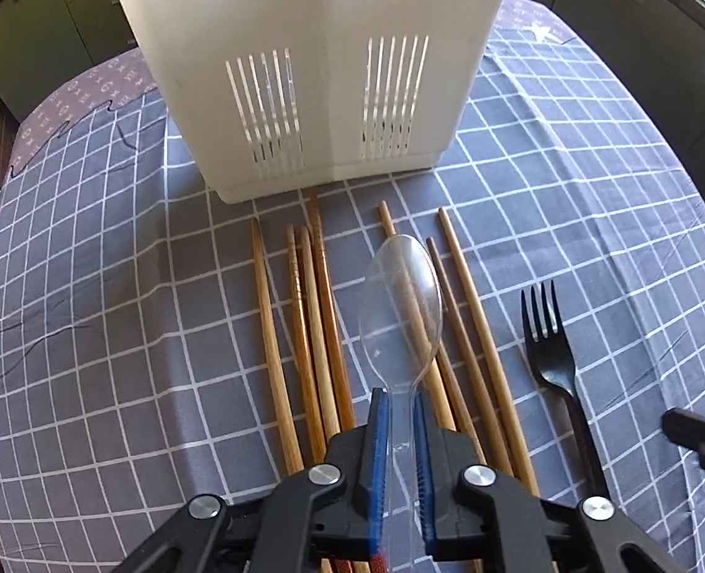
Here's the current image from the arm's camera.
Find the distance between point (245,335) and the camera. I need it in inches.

7.1

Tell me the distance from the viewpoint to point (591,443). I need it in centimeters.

15.3

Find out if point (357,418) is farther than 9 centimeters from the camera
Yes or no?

Yes

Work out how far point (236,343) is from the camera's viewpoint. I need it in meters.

0.178

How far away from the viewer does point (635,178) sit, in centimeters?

21.8

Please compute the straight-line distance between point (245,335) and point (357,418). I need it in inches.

2.6

